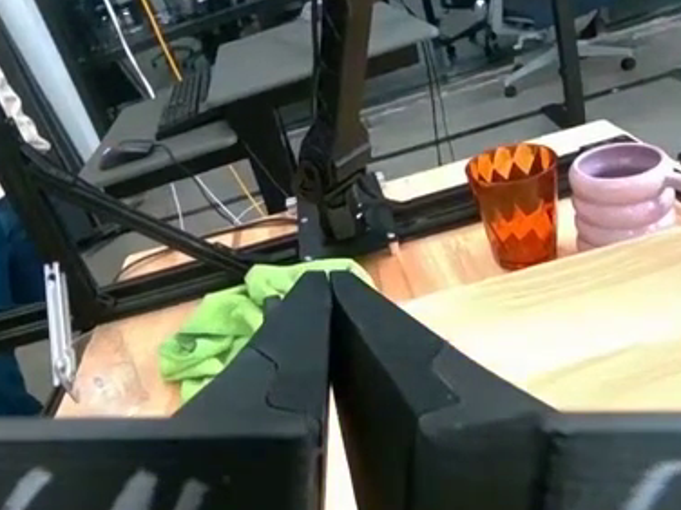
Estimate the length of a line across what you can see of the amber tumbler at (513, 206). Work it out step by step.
Real span ≈ 7.8 cm
Edges: (480, 216), (557, 194)
Span in pixels = √((557 − 480)² + (216 − 194)²) = 80 px
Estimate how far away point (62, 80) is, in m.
3.65
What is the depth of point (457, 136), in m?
3.15
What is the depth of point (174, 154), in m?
1.23
